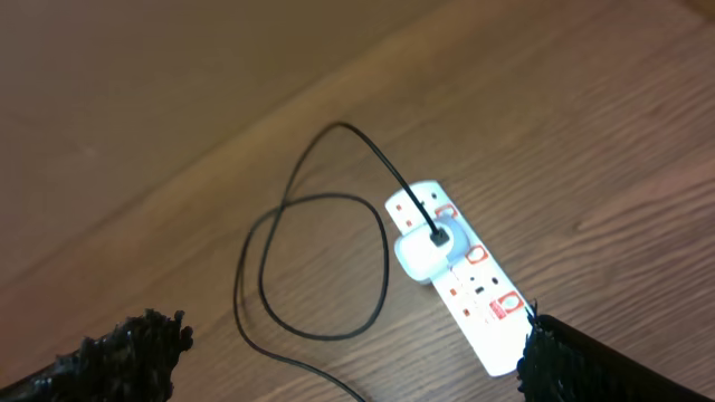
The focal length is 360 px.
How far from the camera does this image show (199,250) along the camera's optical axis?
0.516 metres

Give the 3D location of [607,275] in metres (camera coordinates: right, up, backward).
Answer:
(0.238, -0.072, -0.339)

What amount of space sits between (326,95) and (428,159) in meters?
0.195

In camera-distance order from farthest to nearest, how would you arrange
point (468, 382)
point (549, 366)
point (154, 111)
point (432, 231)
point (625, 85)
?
point (154, 111) > point (625, 85) > point (468, 382) > point (432, 231) > point (549, 366)

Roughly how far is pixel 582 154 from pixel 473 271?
0.178m

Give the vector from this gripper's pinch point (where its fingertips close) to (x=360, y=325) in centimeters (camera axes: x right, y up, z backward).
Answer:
(0.7, -10.5, -30.5)

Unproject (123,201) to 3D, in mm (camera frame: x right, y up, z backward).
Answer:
(-378, -4, -589)

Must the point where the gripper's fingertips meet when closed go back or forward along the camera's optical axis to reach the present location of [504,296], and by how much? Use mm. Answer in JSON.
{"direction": "forward", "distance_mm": 245}

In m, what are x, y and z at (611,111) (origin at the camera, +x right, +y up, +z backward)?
(0.281, 0.096, -0.392)

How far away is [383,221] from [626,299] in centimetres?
24.8

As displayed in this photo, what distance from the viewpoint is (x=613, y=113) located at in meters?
0.391

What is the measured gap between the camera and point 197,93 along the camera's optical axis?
49.4 centimetres

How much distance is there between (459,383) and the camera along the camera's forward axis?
13.65 inches

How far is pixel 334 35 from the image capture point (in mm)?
509

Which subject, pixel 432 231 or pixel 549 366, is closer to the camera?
pixel 549 366

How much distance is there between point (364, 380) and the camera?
1.241ft

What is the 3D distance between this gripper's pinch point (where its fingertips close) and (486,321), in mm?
281

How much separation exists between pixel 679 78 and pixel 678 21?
0.253ft

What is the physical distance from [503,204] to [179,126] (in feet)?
1.476

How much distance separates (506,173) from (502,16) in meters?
0.236

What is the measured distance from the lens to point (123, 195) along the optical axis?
0.581 meters

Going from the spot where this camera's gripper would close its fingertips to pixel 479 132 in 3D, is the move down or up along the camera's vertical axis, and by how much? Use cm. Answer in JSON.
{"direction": "up", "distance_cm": 11.6}

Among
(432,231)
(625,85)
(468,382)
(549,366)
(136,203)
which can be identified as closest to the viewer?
(549,366)

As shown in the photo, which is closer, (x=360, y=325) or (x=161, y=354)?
(x=161, y=354)

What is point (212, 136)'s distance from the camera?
0.562 meters

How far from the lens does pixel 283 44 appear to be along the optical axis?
0.489 metres

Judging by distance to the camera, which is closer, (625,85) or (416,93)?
(625,85)
